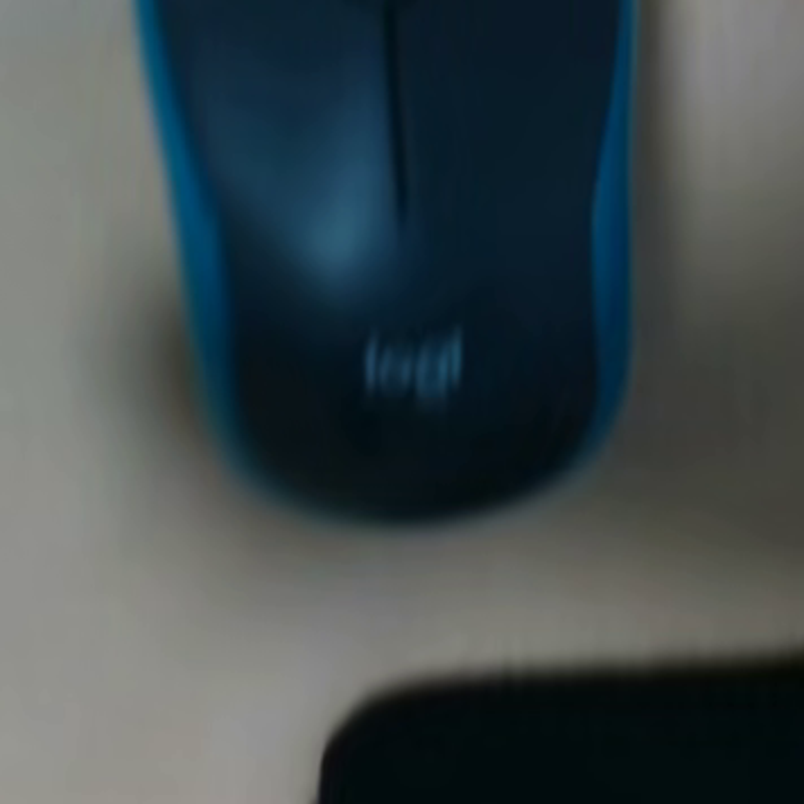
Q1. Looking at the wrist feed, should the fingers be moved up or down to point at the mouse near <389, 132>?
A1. up

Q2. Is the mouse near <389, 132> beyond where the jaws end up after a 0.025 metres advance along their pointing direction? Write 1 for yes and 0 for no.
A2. 1

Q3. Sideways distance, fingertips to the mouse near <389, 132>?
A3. right: 0.015 metres

